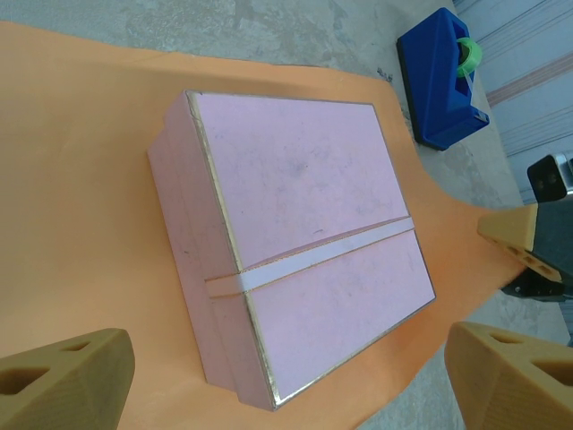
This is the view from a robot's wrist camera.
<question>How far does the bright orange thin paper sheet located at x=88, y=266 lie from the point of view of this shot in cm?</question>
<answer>17.9 cm</answer>
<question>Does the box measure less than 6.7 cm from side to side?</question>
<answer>no</answer>
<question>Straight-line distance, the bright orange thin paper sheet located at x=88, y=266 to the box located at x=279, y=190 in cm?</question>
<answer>10.7 cm</answer>
